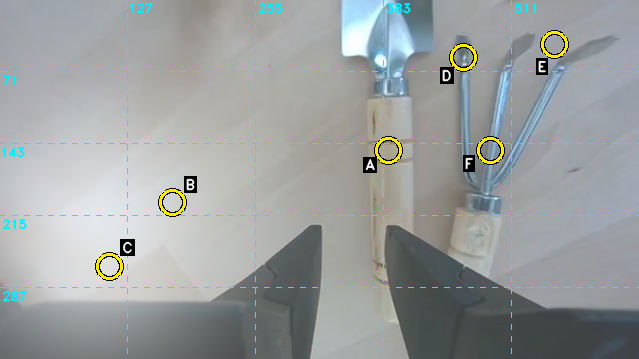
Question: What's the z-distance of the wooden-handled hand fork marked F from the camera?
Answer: 0.128 m

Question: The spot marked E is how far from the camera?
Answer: 0.117 m

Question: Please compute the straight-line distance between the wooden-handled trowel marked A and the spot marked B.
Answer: 0.109 m

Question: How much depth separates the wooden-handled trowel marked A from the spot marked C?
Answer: 0.053 m

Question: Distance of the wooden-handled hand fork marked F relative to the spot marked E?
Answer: 0.043 m

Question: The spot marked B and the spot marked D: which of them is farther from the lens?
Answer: the spot marked B

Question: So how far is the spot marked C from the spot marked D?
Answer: 0.203 m

